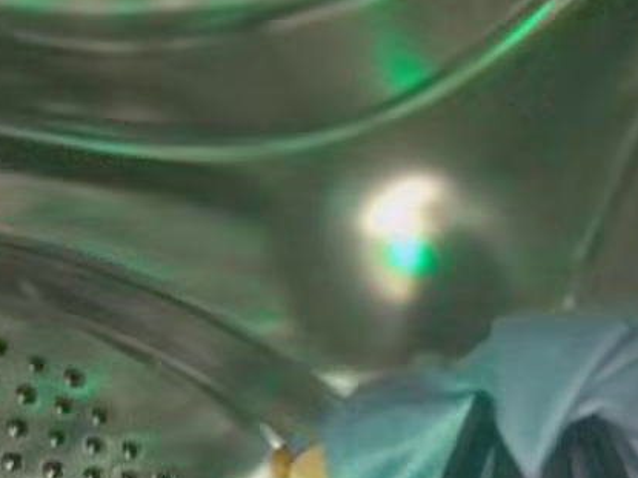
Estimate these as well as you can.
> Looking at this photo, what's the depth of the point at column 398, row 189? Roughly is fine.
~252 mm
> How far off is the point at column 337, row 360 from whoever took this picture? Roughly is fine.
~271 mm
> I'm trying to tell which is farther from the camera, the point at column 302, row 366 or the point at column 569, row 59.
the point at column 302, row 366
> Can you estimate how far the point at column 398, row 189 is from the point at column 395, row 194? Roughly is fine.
~2 mm
